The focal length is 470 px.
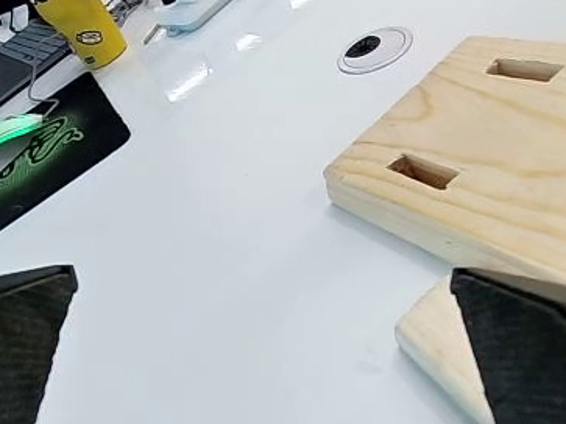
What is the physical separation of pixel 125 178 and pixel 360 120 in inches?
8.52

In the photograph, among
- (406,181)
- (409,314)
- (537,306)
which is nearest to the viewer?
(537,306)

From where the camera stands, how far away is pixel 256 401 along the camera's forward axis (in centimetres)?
21.7

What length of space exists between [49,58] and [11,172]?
33.3cm

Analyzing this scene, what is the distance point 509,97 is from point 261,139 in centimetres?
17.7

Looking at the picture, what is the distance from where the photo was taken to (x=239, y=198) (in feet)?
1.09

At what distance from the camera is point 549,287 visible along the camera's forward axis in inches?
3.02

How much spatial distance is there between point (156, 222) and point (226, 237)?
0.244 feet

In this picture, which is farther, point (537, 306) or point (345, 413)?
point (345, 413)

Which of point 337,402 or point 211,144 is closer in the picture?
point 337,402

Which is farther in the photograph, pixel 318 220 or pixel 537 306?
pixel 318 220

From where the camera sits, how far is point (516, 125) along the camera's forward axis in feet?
0.79

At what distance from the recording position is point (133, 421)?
0.769 feet

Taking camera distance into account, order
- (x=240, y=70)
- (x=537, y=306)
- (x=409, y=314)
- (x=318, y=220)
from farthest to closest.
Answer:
(x=240, y=70)
(x=318, y=220)
(x=409, y=314)
(x=537, y=306)

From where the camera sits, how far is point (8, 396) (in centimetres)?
6.8

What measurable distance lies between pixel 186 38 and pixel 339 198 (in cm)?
42.8

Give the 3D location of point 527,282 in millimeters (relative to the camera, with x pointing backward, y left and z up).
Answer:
(-80, -40, -12)

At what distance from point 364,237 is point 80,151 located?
1.197ft

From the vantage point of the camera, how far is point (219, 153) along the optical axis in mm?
386

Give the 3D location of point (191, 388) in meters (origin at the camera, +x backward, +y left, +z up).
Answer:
(-0.236, 0.048, -0.092)

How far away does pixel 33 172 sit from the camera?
0.52 metres

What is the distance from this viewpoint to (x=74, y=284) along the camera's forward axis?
89 millimetres

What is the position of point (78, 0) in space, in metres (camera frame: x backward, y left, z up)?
(-0.616, 0.262, 0.269)
